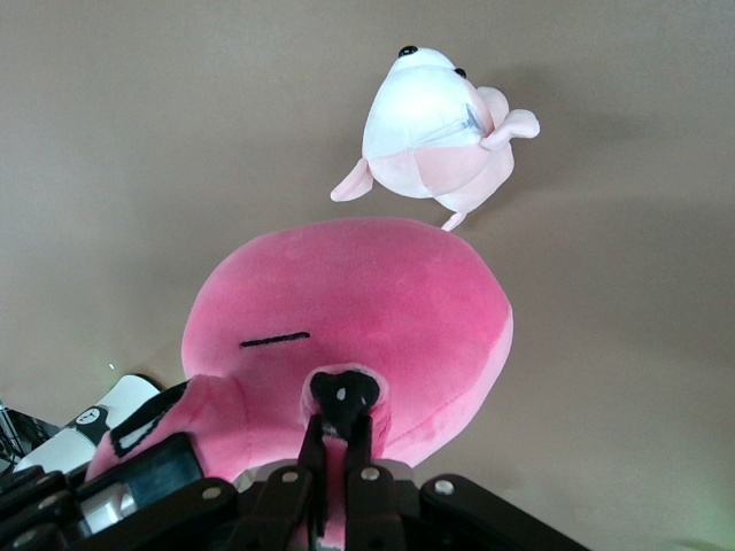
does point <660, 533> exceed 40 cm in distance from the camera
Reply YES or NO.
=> YES.
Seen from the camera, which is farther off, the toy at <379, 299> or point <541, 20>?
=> Point <541, 20>.
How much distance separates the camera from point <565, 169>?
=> 44.7 cm.
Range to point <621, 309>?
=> 48.1 cm.
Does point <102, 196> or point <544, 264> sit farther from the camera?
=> Point <102, 196>.
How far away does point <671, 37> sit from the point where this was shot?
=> 37.5 cm.
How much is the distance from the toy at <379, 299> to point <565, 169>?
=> 34.6 cm.
